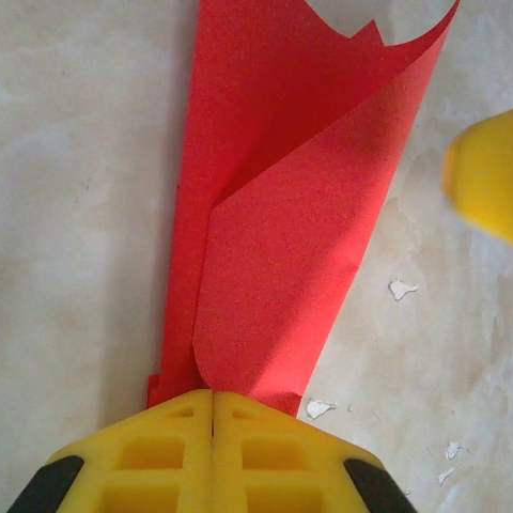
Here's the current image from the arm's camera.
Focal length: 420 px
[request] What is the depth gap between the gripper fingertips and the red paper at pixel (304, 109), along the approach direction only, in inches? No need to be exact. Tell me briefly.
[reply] The approach-axis offset between the TCP and the red paper at pixel (304, 109) is 2 in.
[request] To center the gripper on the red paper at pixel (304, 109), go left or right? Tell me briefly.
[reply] The red paper at pixel (304, 109) is positioned to the gripper's right.
